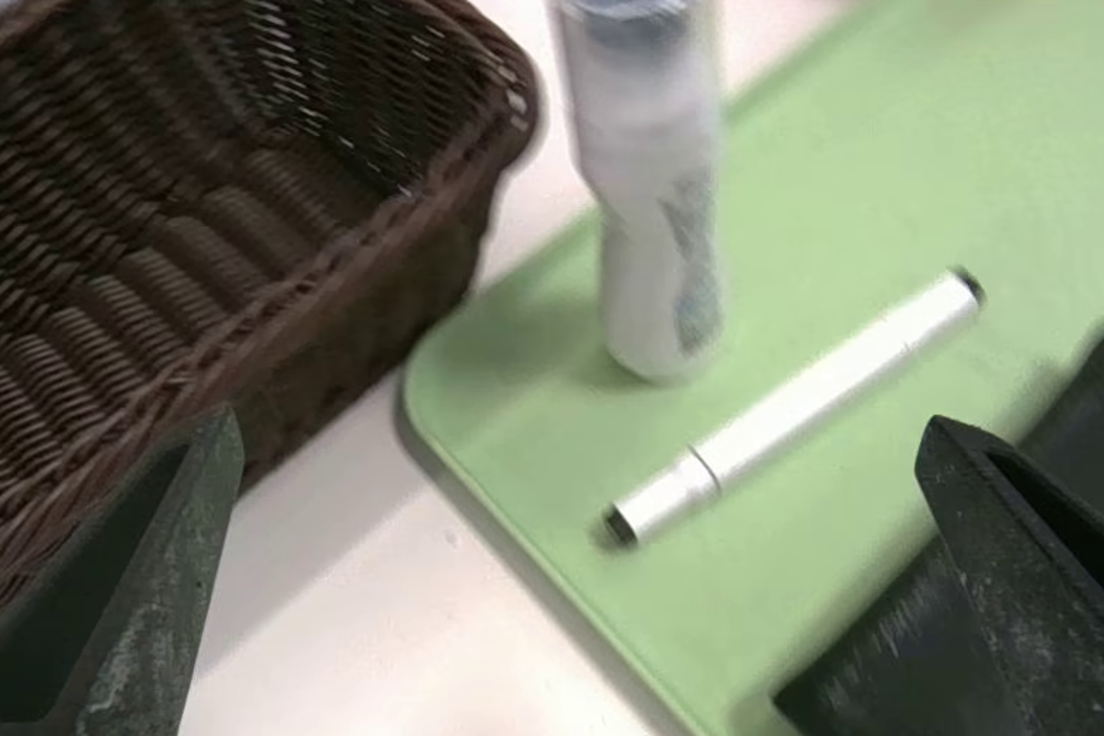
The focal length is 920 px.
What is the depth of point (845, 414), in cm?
30.9
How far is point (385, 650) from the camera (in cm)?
30.7
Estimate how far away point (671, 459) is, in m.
0.314
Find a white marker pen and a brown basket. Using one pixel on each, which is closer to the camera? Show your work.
White marker pen: at (719, 459), depth ~ 29.4 cm
Brown basket: at (135, 221), depth ~ 39.3 cm
Depths: 29.4 < 39.3
Closer to the camera: white marker pen
